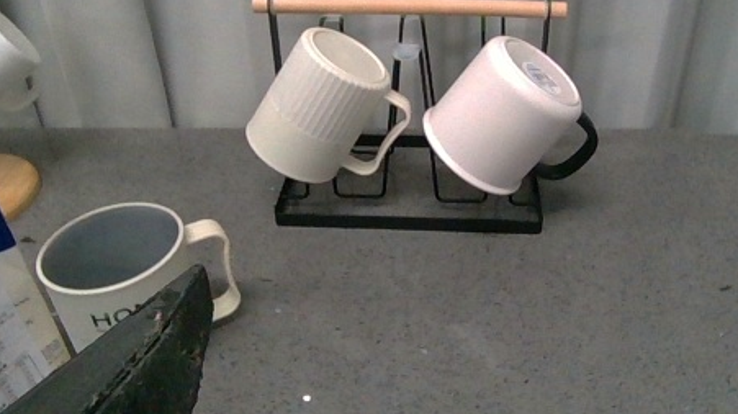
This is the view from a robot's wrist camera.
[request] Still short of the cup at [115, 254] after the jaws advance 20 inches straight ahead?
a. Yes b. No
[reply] b. No
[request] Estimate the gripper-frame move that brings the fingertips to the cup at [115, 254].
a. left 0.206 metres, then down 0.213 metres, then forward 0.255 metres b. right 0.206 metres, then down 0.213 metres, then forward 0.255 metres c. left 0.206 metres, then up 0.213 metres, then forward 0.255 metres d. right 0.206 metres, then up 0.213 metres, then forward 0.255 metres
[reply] a. left 0.206 metres, then down 0.213 metres, then forward 0.255 metres
